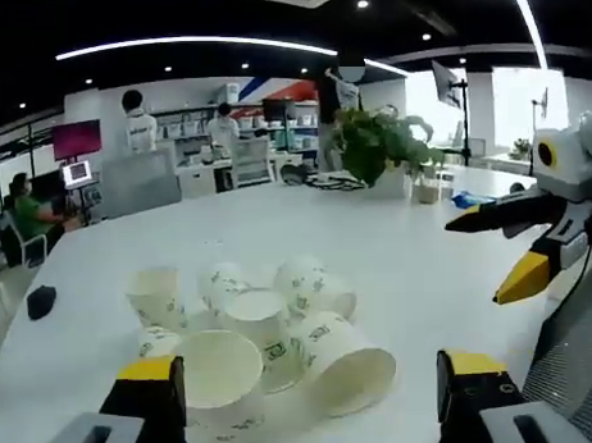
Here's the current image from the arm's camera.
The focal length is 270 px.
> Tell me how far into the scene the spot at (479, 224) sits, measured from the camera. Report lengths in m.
0.21
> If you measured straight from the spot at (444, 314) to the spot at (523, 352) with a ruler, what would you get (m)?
0.12
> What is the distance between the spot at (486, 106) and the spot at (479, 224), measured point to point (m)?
5.96
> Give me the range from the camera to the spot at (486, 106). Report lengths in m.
4.20
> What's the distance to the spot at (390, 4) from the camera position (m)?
2.95
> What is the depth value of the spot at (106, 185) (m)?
1.31
